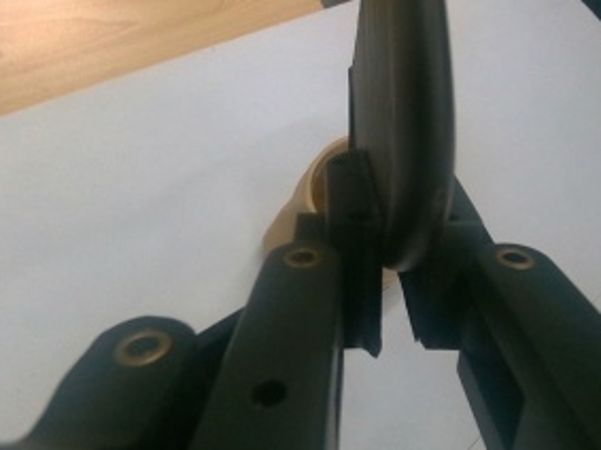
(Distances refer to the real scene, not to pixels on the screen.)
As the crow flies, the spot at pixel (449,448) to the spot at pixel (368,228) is 21.4 cm.
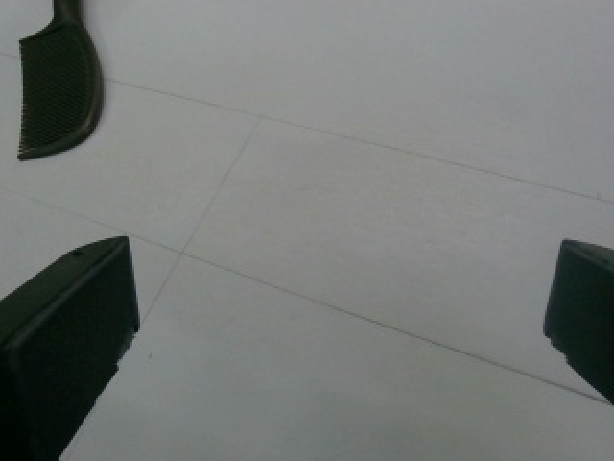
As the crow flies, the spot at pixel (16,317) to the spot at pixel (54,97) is 24.6 cm.
